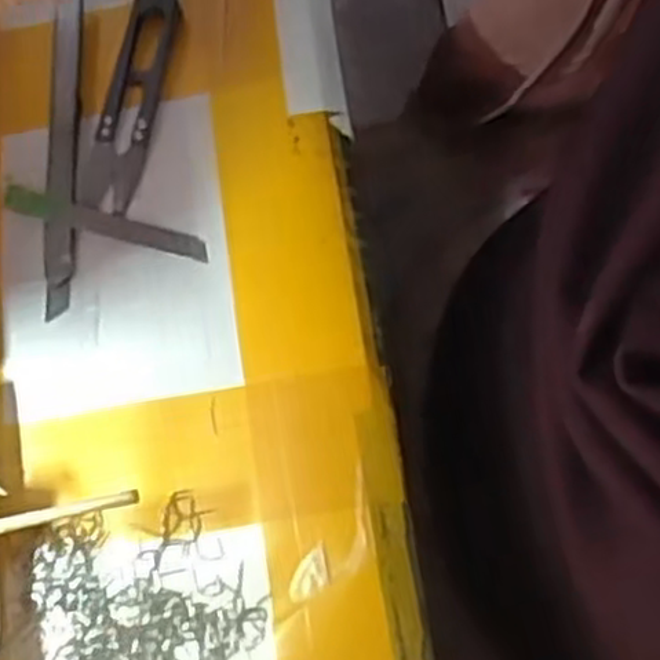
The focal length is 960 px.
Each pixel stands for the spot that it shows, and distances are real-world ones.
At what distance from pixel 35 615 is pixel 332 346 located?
13.7 cm

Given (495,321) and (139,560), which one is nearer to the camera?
(139,560)

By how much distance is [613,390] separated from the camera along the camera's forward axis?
0.255 meters

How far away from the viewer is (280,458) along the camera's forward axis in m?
0.333

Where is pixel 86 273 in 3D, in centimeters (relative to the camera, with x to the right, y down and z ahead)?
(-9.3, -2.2, 36.4)

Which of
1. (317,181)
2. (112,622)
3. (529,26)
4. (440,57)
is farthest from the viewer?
(440,57)

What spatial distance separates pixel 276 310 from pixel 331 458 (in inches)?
2.30

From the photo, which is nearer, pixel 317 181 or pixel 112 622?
pixel 112 622

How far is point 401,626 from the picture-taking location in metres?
0.314

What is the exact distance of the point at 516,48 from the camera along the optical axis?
484 millimetres

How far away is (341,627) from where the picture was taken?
314mm

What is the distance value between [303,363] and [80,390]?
3.27 inches

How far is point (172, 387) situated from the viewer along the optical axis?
1.136 ft

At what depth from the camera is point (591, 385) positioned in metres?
0.261

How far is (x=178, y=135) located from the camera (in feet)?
1.235

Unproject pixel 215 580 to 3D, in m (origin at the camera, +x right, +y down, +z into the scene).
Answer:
(-0.038, 0.084, 0.323)

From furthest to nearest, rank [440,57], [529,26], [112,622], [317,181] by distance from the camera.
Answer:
[440,57], [529,26], [317,181], [112,622]

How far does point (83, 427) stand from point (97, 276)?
59mm

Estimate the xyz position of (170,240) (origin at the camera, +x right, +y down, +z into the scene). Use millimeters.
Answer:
(-61, -34, 363)

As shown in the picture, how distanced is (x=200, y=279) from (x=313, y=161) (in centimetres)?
6.3

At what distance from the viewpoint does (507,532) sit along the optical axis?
42.2 centimetres

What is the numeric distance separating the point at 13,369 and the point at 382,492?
0.474ft
